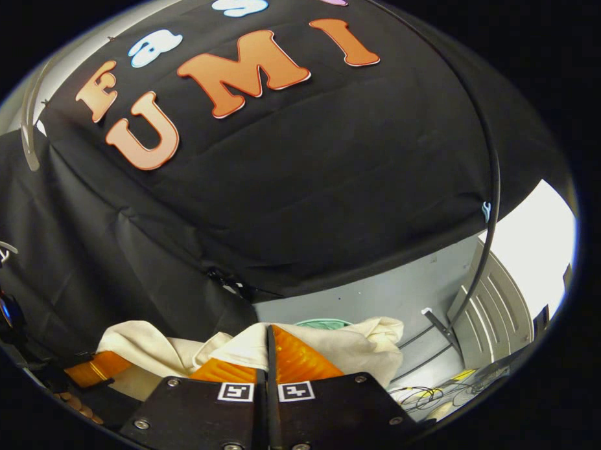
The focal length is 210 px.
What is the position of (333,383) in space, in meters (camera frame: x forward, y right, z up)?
(0.063, 0.019, -0.076)

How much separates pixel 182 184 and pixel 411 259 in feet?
4.113

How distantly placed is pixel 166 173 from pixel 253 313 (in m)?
1.040

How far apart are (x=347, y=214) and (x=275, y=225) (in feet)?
1.017

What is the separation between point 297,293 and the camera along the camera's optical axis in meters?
1.194

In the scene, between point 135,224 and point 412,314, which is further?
point 412,314

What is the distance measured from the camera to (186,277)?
906 millimetres

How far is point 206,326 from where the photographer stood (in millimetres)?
858

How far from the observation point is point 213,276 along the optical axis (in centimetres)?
104.0

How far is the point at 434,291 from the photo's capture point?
3.013 ft

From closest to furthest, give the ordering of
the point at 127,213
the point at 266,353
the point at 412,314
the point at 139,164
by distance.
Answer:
the point at 266,353 < the point at 139,164 < the point at 127,213 < the point at 412,314

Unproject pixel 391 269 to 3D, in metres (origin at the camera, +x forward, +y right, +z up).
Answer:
(1.120, 0.545, -0.281)

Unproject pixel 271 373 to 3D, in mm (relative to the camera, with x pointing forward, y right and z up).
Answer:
(77, -10, -83)

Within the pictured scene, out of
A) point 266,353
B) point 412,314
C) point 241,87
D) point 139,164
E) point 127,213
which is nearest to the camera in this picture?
point 266,353

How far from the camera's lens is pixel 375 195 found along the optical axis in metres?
0.827

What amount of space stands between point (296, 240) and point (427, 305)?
0.823 metres

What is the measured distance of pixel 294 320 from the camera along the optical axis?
111.1cm

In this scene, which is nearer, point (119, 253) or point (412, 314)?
point (119, 253)

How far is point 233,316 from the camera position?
1.024 metres

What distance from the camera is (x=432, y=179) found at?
0.804 m

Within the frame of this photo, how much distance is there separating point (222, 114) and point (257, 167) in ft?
0.834

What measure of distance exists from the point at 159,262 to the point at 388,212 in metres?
1.107
